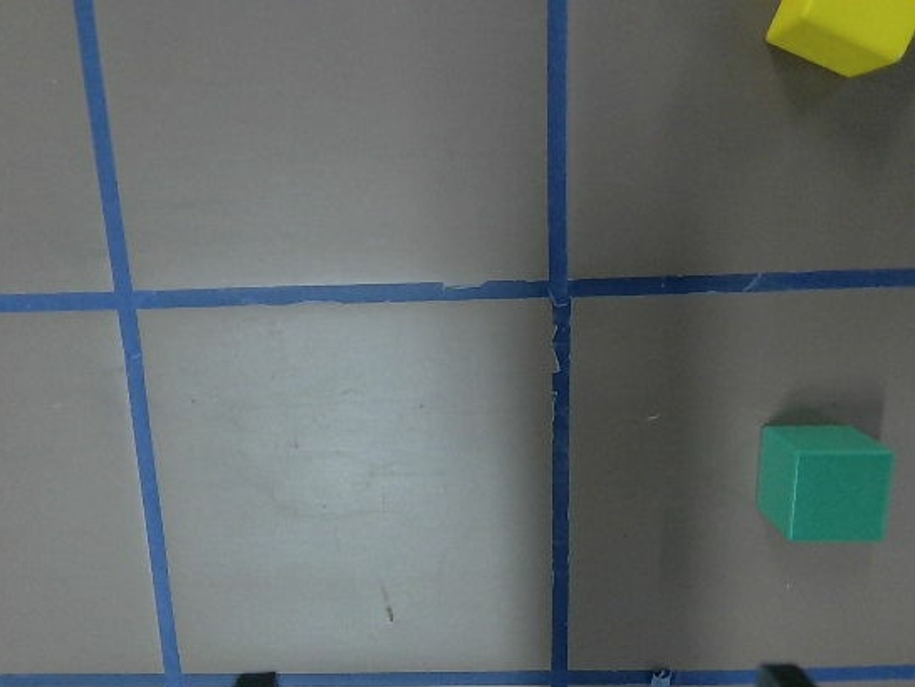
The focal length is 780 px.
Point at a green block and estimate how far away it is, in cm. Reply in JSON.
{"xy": [825, 474], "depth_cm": 39.1}
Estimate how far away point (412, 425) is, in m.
0.44
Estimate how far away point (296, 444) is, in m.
0.45
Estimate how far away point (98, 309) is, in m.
0.43
